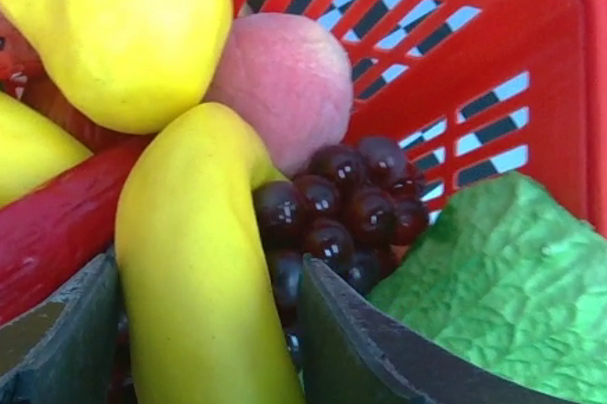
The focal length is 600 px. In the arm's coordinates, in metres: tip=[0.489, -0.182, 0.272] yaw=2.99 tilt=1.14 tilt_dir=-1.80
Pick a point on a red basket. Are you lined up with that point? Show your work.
Red basket: at (525, 71)
Spot straight below the gripper: (209, 265)
Error right in the picture ≈ 0.135 m
Error up in the picture ≈ 0.087 m
Picture right, in the arm's axes = (cos(yaw), sin(yaw)) = (cos(2.99), sin(2.99)) = (-0.989, 0.151)
Picture up, in the arm's axes = (-sin(yaw), cos(yaw)) = (-0.151, -0.989)
Move = error right × picture right + error up × picture up = 0.135 × (-0.989, 0.151) + 0.087 × (-0.151, -0.989) = (-0.147, -0.066) m
Goal = tip + move = (0.489, -0.182) + (-0.147, -0.066) = (0.342, -0.248) m
Length of the move = √((-0.147)² + (-0.066)²) = 0.161 m
Lined up (within 0.02 m)? 0.161 ≥ 0.02, so no
